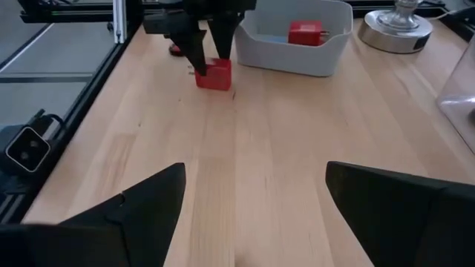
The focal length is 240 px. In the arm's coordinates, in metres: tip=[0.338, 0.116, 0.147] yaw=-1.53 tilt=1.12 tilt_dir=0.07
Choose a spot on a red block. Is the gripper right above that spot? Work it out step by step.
Red block: at (217, 80)
Spot straight below the gripper: below the picture
Gap right in the picture ≈ -0.050 m
Gap up in the picture ≈ 0.271 m
Picture right, in the arm's axes = (cos(yaw), sin(yaw)) = (cos(-1.53), sin(-1.53)) = (0.041, -0.999)
Picture up, in the arm's axes = (-sin(yaw), cos(yaw)) = (0.999, 0.041)
Move = gap right × picture right + gap up × picture up = -0.050 × (0.041, -0.999) + 0.271 × (0.999, 0.041) = (0.269, 0.061) m
Goal = tip + move = (0.338, 0.116) + (0.269, 0.061) = (0.607, 0.177) m
Length of the move = √(0.269² + 0.061²) = 0.276 m
Lined up (within 0.02 m)? 0.276 ≥ 0.02, so no
